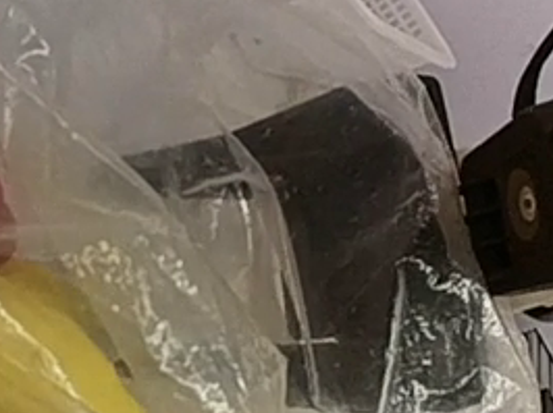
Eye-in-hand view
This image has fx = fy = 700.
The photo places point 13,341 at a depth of 4.6 in.
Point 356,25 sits 17.8 in from the camera.
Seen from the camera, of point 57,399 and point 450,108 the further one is point 450,108.
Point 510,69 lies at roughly 28.3 in from the camera.
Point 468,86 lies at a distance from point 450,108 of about 1.3 in.
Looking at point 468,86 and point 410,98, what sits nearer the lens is point 410,98.
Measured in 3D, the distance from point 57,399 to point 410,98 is 5.4 in.
